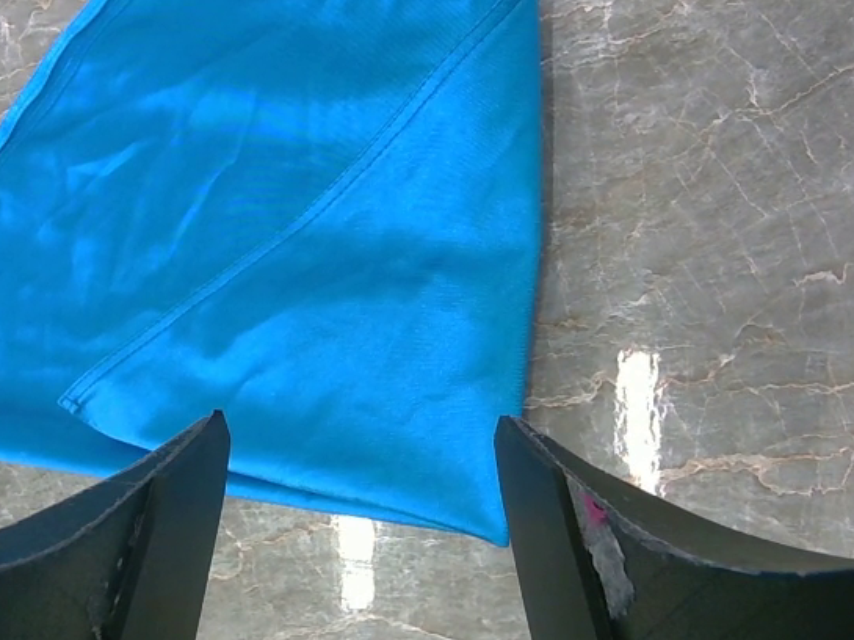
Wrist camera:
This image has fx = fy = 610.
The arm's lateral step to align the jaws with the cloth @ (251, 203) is 2.0 inches to the left.
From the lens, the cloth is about 11.3 inches away.
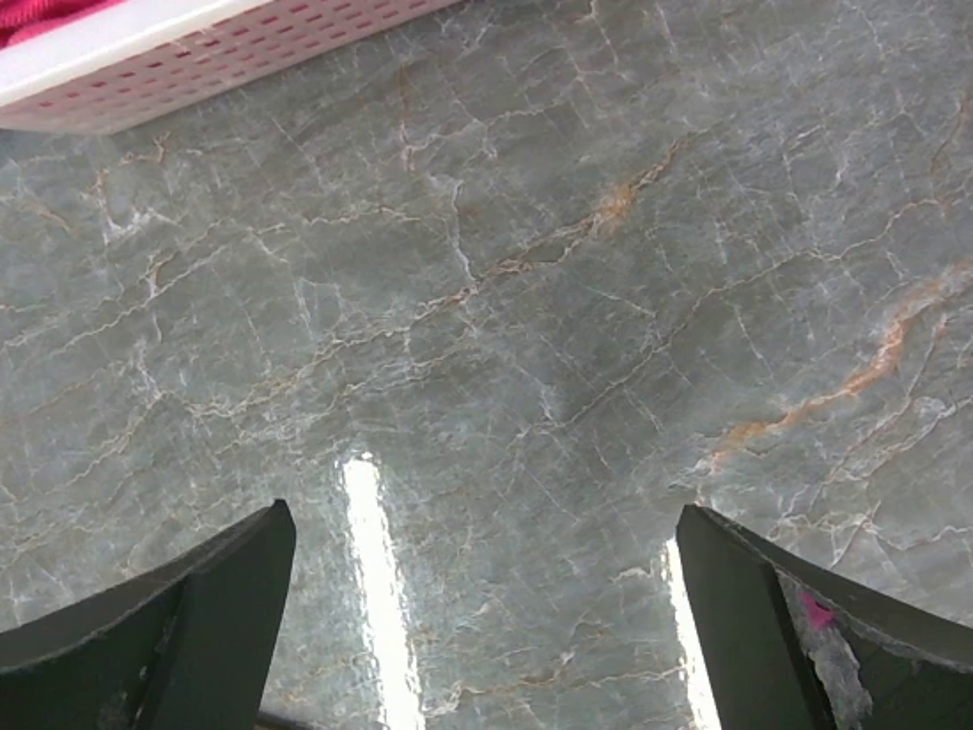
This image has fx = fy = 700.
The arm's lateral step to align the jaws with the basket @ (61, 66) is 4.4 inches to the left.
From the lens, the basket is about 7.2 inches away.
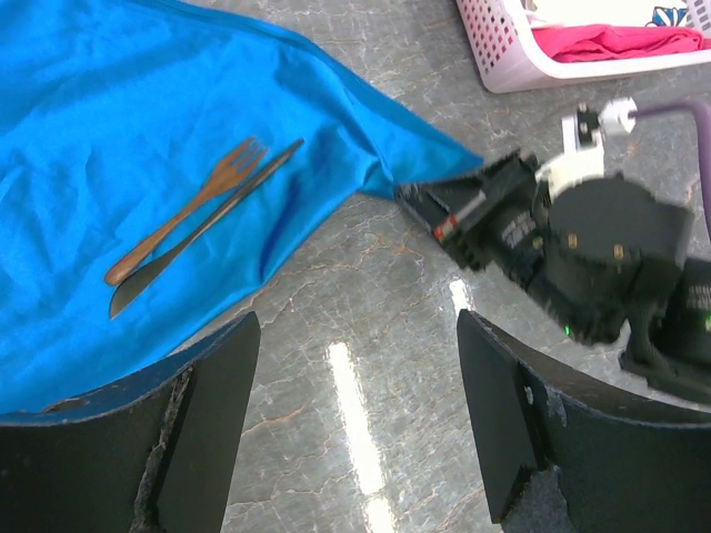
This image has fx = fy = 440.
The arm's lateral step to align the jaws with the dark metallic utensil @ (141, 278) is 6.5 inches to the left.
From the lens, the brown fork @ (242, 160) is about 14.5 inches away.
